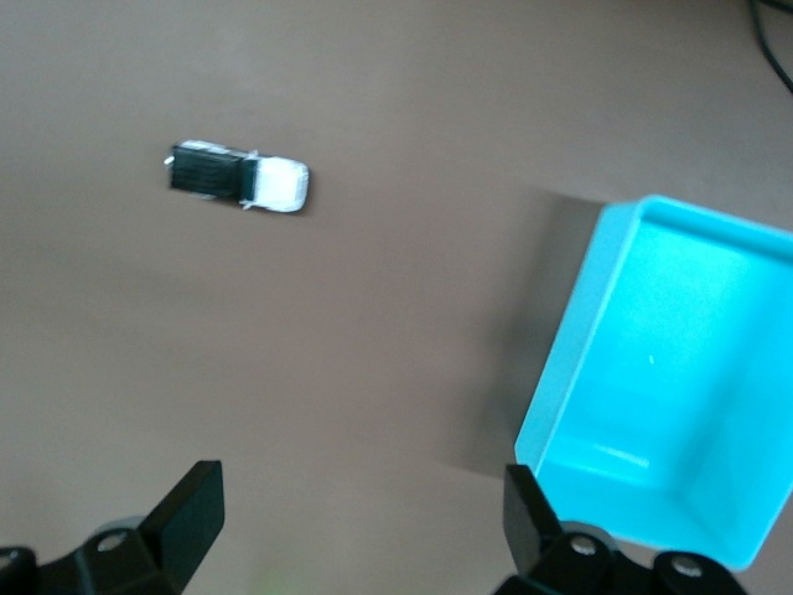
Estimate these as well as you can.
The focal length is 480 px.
<question>Along the line the hand is pointing, how far ahead of the fingertips does the jeep @ x=238, y=180 lie in meters?</question>
<answer>0.309 meters</answer>
<question>Based on the hand-eye camera, up or down to aim at the jeep @ x=238, y=180?</question>
<answer>up</answer>
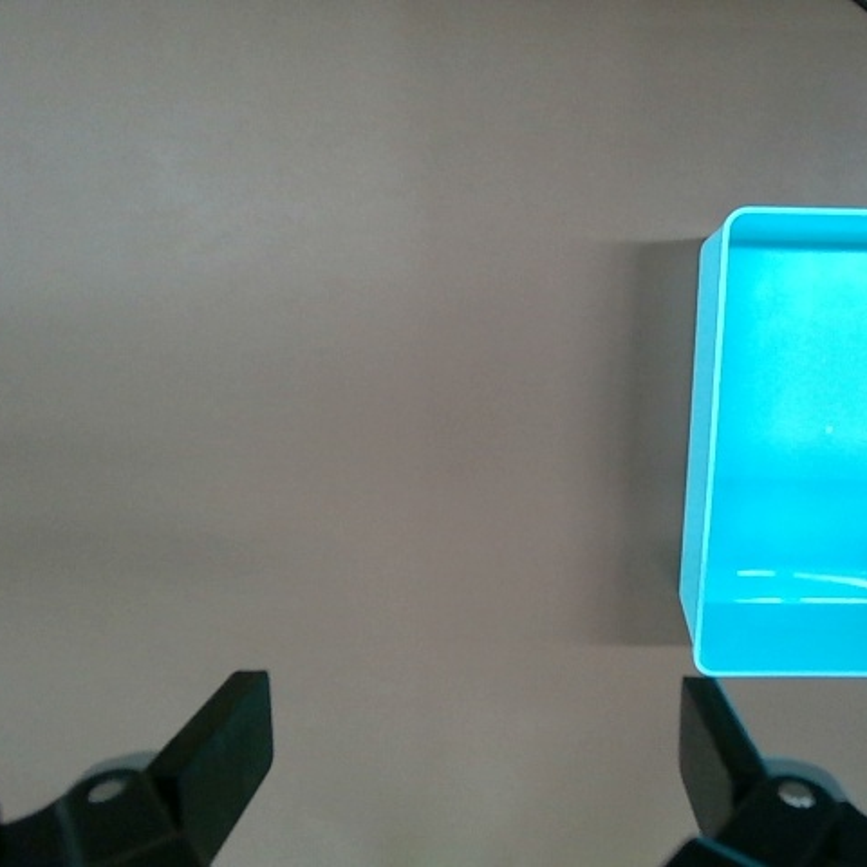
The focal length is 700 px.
<question>Along the line the hand is pointing, how far ahead of the fingertips does the bin @ x=696, y=454 lie in meters?</question>
<answer>0.363 meters</answer>
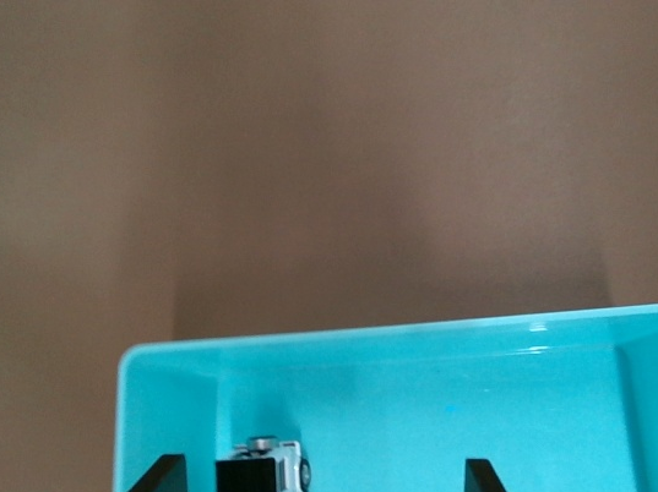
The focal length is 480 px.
<question>Along the line the hand is pointing, how far ahead of the fingertips does the turquoise bin @ x=456, y=334 lie in meters?</question>
<answer>0.102 meters</answer>
